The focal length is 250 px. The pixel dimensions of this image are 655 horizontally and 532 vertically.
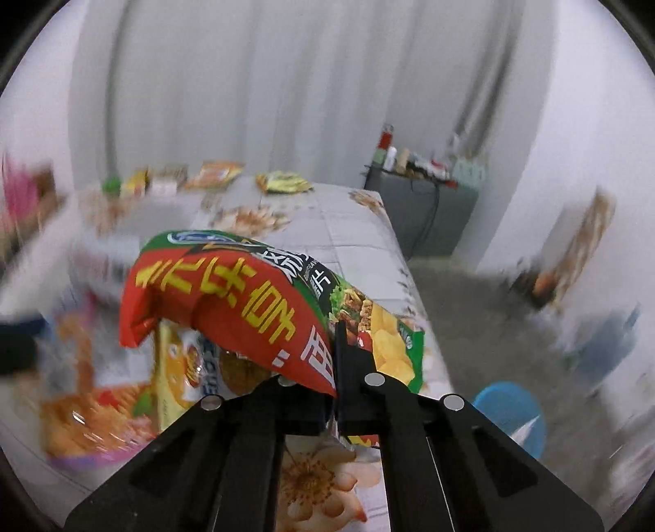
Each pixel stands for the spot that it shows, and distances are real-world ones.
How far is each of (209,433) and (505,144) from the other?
1.442 m

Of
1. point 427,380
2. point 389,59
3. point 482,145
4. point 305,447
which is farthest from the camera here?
point 482,145

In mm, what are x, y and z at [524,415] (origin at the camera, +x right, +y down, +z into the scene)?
(492, 378, 424)

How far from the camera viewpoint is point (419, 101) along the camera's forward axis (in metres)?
0.954

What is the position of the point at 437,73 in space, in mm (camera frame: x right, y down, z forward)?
(495, -935, 859)

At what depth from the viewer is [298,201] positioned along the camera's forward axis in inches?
15.50

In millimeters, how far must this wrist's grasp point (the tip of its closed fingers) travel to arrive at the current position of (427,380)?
99

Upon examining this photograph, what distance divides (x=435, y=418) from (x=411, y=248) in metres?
1.160

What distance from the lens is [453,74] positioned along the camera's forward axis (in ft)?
2.844

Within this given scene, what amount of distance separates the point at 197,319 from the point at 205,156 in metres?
1.008

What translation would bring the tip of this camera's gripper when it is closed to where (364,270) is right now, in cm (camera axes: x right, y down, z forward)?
(3.3, -3.5, 14.6)

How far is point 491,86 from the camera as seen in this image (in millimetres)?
890

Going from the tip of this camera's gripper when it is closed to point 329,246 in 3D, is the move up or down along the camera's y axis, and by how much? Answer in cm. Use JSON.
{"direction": "up", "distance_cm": 6.4}

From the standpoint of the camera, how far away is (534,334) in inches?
36.68

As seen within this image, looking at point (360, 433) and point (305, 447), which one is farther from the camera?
point (305, 447)

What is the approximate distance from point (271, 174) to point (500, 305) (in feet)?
3.979

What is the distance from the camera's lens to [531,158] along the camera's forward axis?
0.840 meters

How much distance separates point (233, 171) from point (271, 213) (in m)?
0.157

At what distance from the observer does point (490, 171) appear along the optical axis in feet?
3.459

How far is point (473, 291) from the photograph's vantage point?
1.116m

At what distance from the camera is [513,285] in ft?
3.441

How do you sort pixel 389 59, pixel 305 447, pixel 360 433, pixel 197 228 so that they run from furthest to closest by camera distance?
pixel 389 59 > pixel 197 228 > pixel 305 447 > pixel 360 433

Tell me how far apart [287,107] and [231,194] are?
0.628 metres

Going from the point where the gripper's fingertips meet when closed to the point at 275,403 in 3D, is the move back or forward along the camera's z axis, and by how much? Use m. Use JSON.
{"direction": "back", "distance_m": 0.063}

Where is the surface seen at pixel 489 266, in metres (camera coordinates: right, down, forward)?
(0.883, -0.018, 1.234)

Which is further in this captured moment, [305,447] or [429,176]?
[429,176]

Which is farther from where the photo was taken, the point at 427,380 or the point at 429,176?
the point at 429,176
